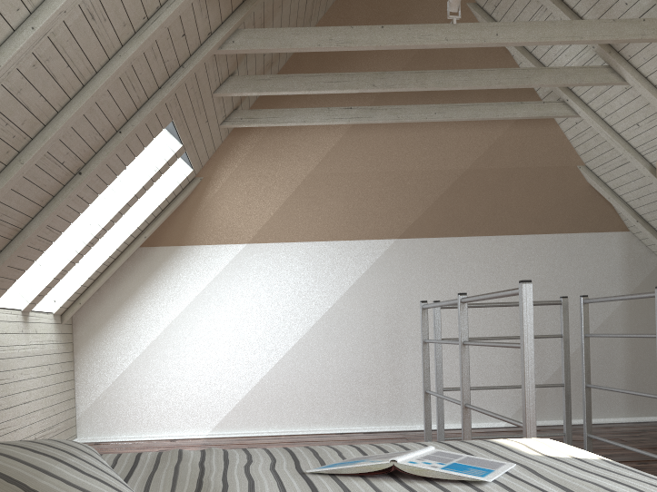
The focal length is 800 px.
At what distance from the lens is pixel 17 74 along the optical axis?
2267mm

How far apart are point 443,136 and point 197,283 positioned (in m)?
1.84

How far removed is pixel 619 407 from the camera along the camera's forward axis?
17.9 feet

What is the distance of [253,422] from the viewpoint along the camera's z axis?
5251 millimetres

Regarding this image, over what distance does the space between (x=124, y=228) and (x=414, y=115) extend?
1836 mm

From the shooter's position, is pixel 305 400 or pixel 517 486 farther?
pixel 305 400

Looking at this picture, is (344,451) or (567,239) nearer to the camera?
(344,451)

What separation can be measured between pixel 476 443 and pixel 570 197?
4078 mm

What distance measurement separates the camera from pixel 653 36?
11.8 feet

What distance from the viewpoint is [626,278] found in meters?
5.56

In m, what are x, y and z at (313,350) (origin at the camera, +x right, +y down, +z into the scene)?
(-0.10, 0.70, 5.34)

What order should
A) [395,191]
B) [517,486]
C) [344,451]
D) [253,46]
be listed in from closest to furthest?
[517,486], [344,451], [253,46], [395,191]

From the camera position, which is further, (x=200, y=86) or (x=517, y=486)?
(x=200, y=86)

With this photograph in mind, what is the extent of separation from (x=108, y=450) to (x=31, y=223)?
6.63 ft

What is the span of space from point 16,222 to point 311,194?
7.92ft

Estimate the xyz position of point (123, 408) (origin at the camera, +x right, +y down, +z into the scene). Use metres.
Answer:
(-1.37, 1.08, 5.19)

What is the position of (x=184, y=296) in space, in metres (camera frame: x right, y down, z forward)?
(-0.96, 0.34, 5.31)

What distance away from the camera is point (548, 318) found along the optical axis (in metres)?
5.49

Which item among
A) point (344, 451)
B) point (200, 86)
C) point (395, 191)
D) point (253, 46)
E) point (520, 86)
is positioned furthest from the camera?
point (395, 191)

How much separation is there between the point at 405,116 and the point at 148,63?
2.01 m

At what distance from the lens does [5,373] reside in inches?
149

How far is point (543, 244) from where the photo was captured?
5540 millimetres

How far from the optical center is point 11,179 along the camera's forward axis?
2.64 meters
